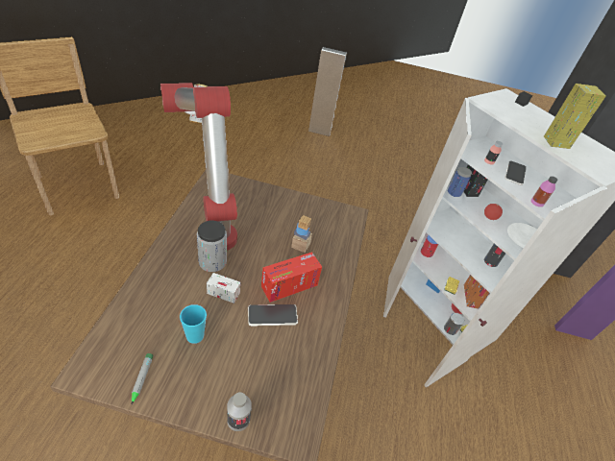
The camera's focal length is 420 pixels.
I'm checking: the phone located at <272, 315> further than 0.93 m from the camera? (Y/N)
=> Y
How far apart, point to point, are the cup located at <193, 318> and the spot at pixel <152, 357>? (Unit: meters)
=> 0.14
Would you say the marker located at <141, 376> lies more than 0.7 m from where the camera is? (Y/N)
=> Y
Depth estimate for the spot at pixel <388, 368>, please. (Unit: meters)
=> 2.12
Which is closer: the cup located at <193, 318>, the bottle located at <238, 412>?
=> bottle
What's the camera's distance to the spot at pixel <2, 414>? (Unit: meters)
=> 1.74
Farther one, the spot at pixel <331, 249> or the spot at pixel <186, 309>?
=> spot at pixel <331, 249>
